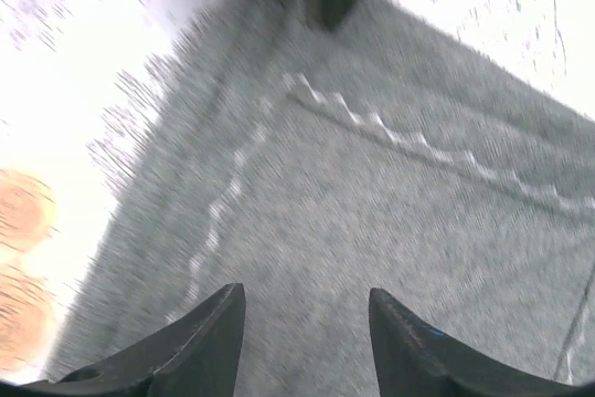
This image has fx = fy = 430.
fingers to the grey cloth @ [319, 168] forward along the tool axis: 2.4 inches
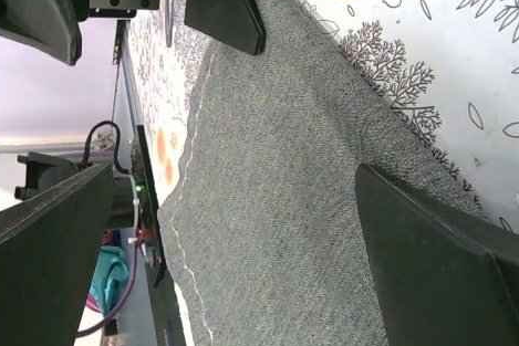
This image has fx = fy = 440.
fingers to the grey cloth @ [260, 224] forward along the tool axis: 0.9 inches
